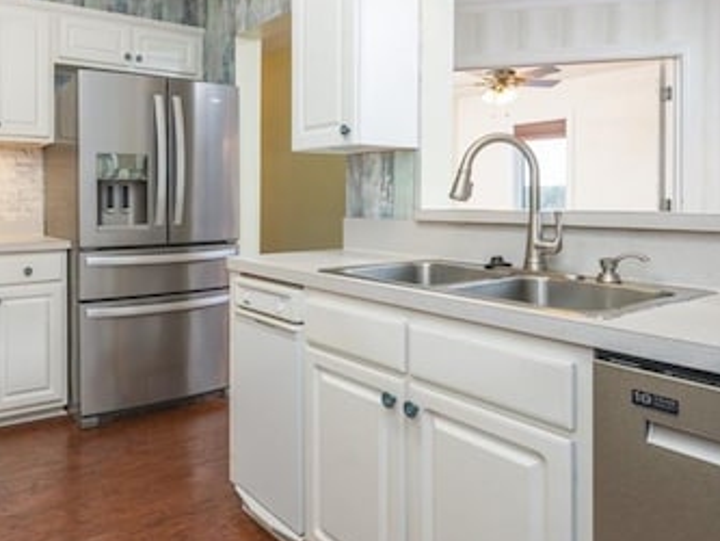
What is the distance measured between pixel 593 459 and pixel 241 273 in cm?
125

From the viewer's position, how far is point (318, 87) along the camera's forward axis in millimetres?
2324

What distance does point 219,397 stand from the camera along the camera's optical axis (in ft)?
11.4

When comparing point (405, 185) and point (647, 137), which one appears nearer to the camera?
point (405, 185)

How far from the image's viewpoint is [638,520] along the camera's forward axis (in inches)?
45.3

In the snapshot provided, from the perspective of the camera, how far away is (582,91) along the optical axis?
5.38 meters

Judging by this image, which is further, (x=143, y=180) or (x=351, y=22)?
(x=143, y=180)

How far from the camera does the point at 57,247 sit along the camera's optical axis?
111 inches

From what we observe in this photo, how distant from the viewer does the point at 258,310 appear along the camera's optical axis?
2.01 m

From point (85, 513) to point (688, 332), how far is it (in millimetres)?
1954

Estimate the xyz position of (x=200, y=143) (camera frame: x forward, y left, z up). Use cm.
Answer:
(315, 88, 69)

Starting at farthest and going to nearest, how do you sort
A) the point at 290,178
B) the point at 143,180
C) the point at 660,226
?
the point at 290,178 → the point at 143,180 → the point at 660,226

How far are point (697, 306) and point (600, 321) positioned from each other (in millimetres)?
345

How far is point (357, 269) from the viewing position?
6.22ft

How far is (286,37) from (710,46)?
7.86ft

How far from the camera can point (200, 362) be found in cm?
327

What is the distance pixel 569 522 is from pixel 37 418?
2.63 metres

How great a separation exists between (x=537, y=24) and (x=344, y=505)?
3331mm

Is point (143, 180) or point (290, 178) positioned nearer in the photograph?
point (143, 180)

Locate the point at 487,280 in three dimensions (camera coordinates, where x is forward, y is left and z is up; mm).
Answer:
(1835, -343, -22)

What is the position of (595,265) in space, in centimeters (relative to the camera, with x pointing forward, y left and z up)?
(183, -62, 2)

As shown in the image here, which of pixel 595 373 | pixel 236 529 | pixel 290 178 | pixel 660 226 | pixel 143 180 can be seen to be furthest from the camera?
pixel 290 178

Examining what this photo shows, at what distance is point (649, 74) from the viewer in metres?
4.97
